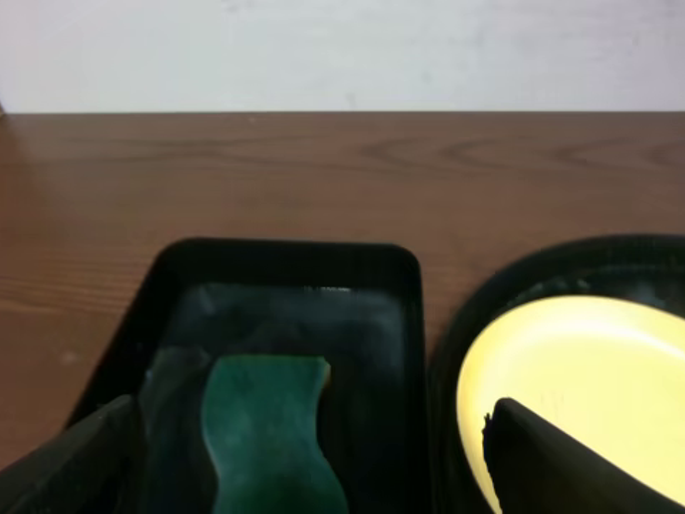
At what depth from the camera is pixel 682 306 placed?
1.088ft

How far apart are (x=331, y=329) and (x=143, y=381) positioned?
0.130 metres

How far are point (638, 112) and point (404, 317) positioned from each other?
0.439 meters

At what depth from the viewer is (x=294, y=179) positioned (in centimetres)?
47.7

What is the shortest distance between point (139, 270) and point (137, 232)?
5.5 cm

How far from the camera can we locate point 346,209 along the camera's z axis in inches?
17.20

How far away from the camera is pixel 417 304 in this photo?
0.307m

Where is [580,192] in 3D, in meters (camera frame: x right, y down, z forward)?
(0.222, -0.061, 0.447)

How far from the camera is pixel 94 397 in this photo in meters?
0.251

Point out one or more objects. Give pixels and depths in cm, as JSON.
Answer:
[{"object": "sponge", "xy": [270, 427], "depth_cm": 24.2}]

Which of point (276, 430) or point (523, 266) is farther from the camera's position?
point (523, 266)

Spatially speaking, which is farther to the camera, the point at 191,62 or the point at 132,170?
the point at 191,62

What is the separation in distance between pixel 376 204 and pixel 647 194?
249mm

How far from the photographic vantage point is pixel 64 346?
0.320 meters

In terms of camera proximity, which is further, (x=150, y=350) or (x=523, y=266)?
(x=523, y=266)

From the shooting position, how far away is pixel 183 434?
268 mm

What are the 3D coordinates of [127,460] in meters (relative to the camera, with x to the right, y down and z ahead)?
(-0.042, 0.040, 0.088)

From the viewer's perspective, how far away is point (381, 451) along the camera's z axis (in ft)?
0.855
